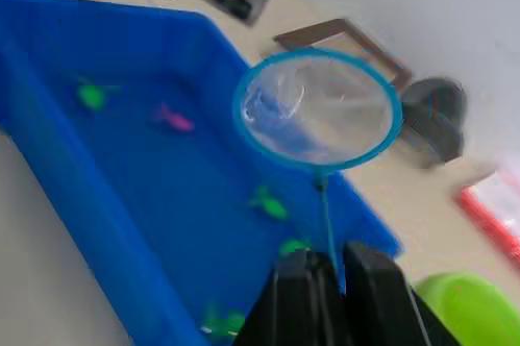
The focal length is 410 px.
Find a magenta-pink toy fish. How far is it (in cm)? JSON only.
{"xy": [175, 120], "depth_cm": 35.6}
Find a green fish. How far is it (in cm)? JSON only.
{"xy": [270, 204], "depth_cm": 35.6}
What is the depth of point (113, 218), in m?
0.21
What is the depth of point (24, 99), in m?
0.25
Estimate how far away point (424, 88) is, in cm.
61.5
